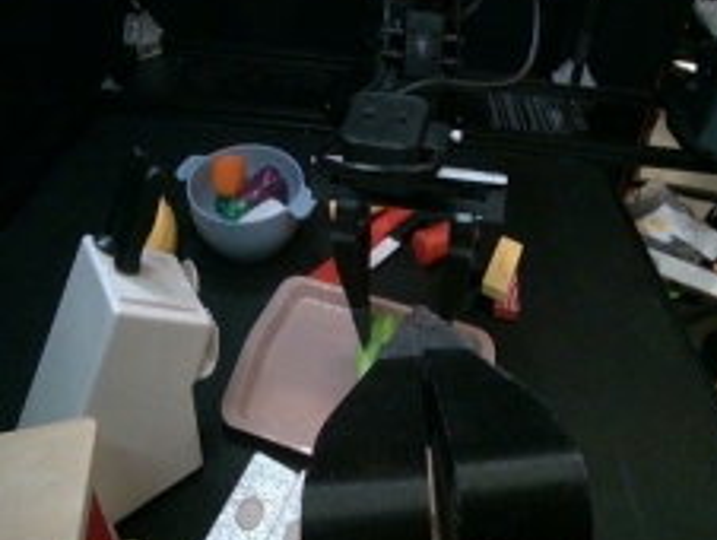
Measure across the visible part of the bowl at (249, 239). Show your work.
Actual size ≈ 12.2 cm
Edges: (233, 146), (266, 256)
Size in pixels = √((266 − 233)² + (256 − 146)²) = 115 px
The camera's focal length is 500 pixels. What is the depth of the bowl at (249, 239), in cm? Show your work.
Distance = focal length × actual size / size in pixels = 500 × 12.2 / 115 = 53.0 cm
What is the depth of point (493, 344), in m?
0.482
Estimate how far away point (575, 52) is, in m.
0.843
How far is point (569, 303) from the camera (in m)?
0.528
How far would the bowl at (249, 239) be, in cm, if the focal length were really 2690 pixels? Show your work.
Distance = focal length × actual size / size in pixels = 2690 × 12.2 / 115 = 285.4 cm
